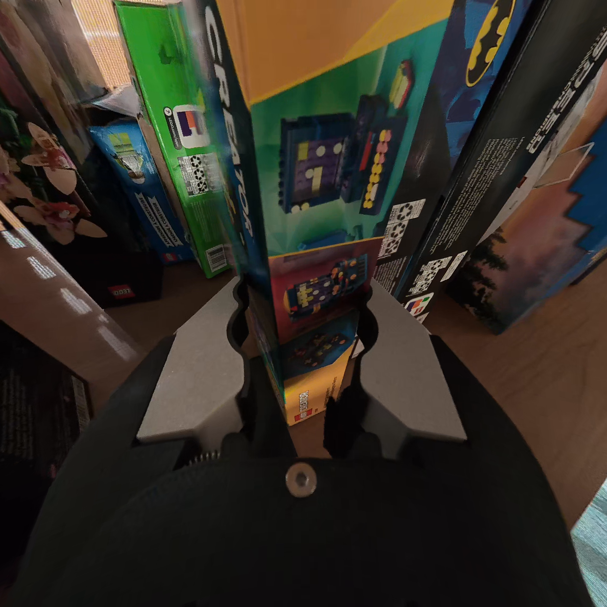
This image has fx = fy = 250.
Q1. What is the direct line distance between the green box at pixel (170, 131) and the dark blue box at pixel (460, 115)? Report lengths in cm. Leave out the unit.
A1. 20.7

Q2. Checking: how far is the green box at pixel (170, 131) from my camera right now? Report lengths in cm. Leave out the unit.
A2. 20.5

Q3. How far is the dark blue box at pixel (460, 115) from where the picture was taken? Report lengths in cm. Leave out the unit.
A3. 10.6

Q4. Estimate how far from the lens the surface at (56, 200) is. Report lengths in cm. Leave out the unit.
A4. 19.6

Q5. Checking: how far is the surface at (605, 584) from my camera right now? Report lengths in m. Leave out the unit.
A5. 0.985

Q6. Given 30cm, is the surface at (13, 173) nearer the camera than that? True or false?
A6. true

